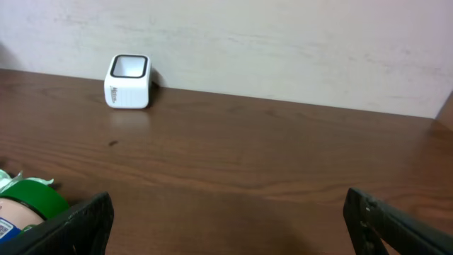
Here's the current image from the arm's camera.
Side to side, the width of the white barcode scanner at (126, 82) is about 9 cm.
